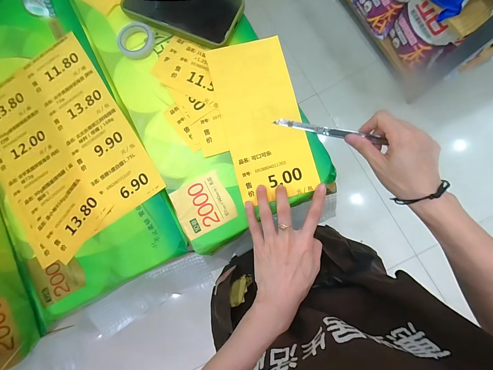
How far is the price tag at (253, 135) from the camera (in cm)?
32.6
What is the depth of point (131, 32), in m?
0.348
